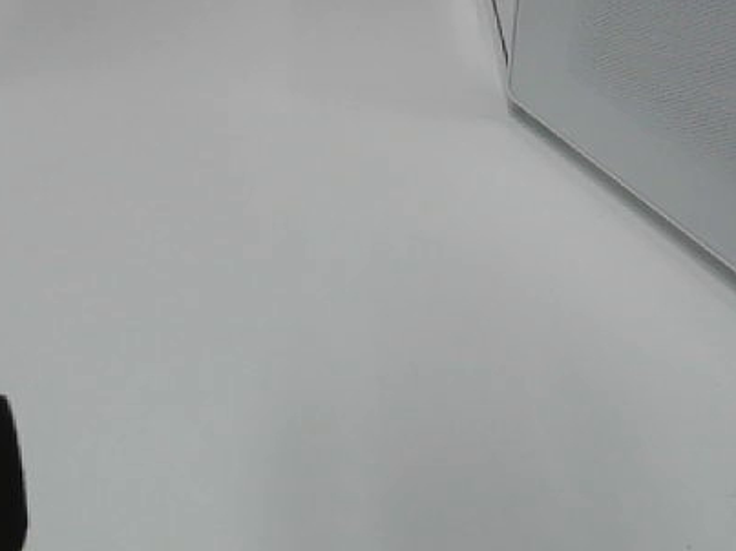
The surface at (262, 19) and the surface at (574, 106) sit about 225 millimetres from each other.
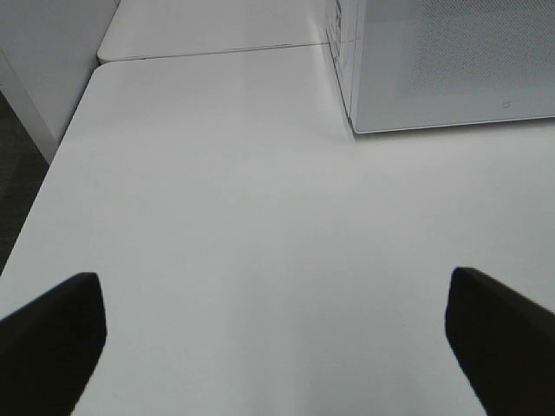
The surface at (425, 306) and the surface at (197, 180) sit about 267 millimetres from each other.
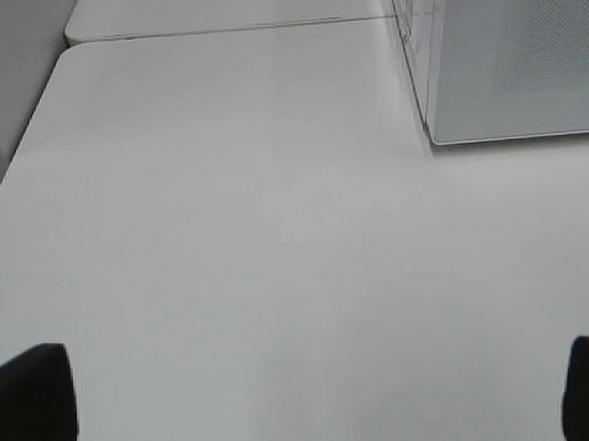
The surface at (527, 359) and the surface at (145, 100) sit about 415 millimetres from each other.
